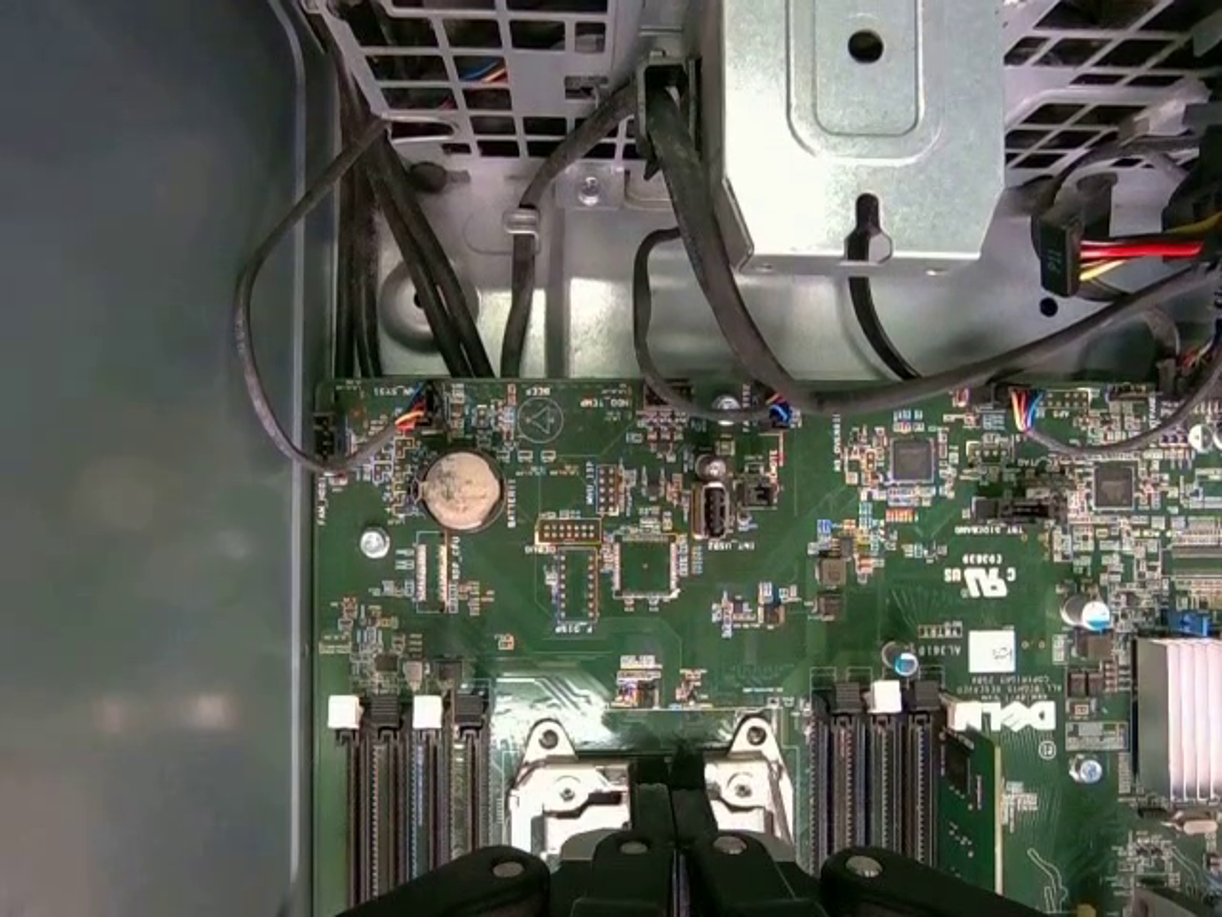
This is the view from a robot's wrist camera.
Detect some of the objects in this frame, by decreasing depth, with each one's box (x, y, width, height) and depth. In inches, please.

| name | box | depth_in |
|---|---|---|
| black cable | [332, 170, 25, 208] | 8.4 |
| black cable | [848, 277, 72, 103] | 8.3 |
| green circuit board | [313, 380, 909, 535] | 8.0 |
| black memory slot | [810, 714, 22, 161] | 8.0 |
| black memory slot | [831, 714, 36, 140] | 7.9 |
| black memory slot | [867, 716, 34, 134] | 7.9 |
| black cable | [1025, 348, 197, 110] | 7.9 |
| black cable | [632, 229, 139, 193] | 7.9 |
| black memory slot | [901, 713, 38, 152] | 7.9 |
| black memory slot | [458, 730, 31, 122] | 7.8 |
| silver heat sink | [1136, 638, 86, 166] | 7.8 |
| black memory slot | [342, 732, 25, 175] | 7.7 |
| black cable | [500, 82, 136, 296] | 6.7 |
| black cable | [647, 92, 562, 324] | 5.3 |

